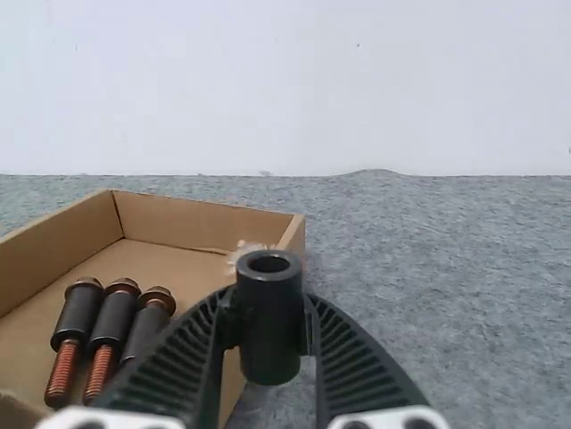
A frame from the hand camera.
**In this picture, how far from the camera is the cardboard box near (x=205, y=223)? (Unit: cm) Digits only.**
27.8

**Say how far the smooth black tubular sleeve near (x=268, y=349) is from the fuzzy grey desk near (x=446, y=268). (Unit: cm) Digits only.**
19.0

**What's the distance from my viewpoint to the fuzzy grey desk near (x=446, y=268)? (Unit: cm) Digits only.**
27.2

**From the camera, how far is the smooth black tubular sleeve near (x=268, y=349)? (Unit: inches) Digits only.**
4.6

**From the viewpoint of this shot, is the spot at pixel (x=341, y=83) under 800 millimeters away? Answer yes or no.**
Yes.

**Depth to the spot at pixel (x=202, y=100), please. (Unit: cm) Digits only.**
40.4

